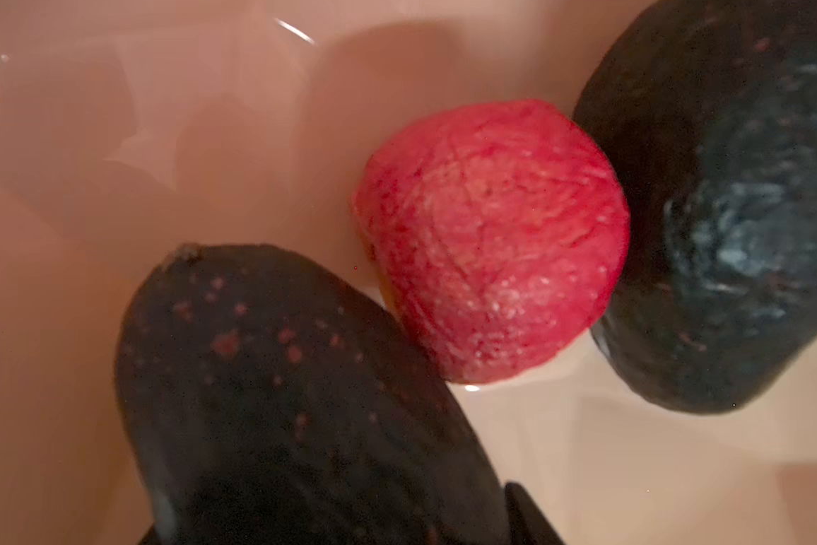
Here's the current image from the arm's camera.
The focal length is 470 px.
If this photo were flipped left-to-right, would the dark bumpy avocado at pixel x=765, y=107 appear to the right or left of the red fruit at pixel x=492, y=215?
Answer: Left
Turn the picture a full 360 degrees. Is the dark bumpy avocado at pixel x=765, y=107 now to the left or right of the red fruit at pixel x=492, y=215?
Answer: Right
